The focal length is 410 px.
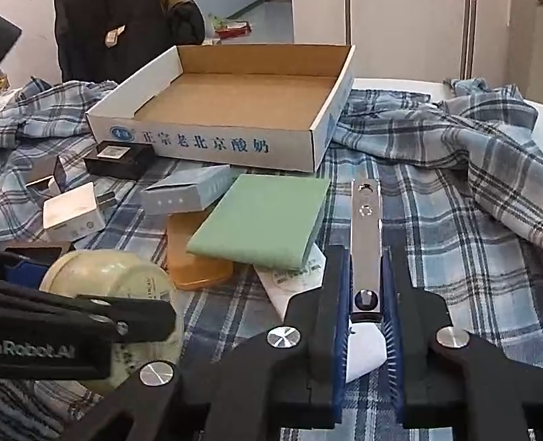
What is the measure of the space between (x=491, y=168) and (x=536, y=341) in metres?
0.126

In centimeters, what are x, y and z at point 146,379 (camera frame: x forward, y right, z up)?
(6.9, -2.4, -2.9)

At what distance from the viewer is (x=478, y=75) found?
150.0 cm

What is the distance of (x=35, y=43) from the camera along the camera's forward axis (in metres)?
1.727

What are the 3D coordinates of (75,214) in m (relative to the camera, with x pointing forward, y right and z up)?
(0.293, -0.152, -0.001)

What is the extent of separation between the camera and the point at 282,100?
42.0 centimetres

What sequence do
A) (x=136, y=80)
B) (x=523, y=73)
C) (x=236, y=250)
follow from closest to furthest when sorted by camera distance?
(x=236, y=250)
(x=136, y=80)
(x=523, y=73)

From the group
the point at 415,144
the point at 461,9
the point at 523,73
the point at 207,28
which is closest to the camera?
the point at 415,144

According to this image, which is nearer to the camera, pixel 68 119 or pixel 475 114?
pixel 475 114

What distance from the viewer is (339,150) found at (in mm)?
352

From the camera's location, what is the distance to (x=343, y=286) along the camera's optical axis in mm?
98

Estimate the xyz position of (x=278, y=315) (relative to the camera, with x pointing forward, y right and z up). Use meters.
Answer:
(0.232, 0.002, -0.054)

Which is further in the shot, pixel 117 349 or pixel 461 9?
pixel 461 9

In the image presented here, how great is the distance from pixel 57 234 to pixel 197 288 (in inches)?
5.05

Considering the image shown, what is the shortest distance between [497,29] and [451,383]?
1736mm

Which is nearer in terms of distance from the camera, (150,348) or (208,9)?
(150,348)

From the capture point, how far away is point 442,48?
149.2cm

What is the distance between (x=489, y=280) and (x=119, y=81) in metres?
1.598

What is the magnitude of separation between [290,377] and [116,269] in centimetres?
12.4

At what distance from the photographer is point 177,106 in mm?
447

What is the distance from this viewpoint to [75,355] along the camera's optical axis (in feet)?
0.373

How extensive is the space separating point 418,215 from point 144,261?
0.609 ft

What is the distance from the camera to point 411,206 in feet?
0.923
